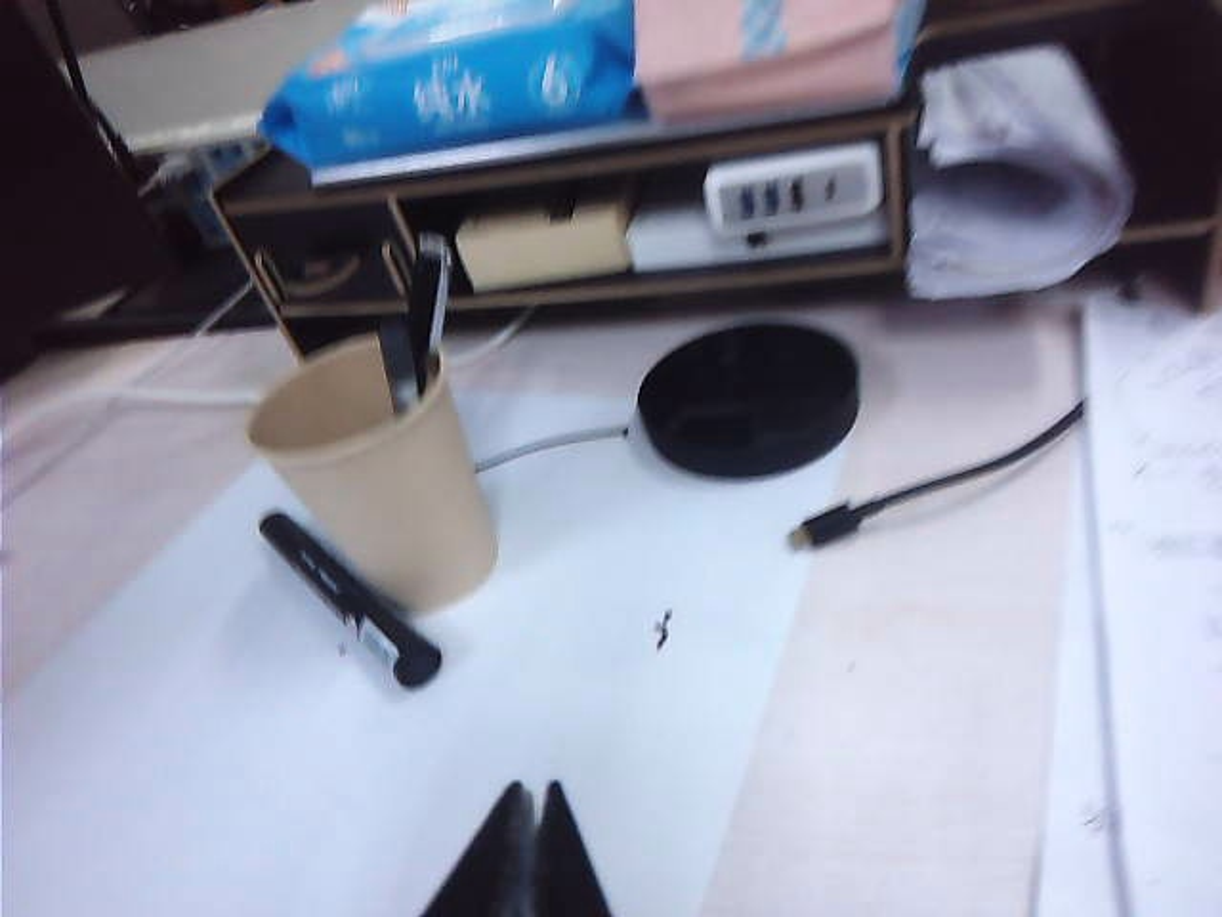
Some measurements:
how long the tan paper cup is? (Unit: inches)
4.3
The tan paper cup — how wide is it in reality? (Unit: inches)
2.5
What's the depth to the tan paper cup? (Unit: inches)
11.9
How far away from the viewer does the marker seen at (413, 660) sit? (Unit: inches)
12.2
